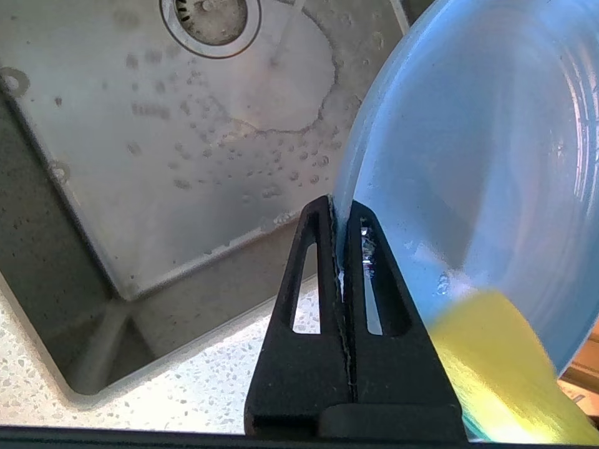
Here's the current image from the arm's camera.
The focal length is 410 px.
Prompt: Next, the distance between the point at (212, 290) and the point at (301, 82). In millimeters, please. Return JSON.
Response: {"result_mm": 286}

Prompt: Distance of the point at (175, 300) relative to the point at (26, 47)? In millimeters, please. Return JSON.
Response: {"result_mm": 306}

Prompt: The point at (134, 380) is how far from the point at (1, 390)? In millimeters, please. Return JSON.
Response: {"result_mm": 78}

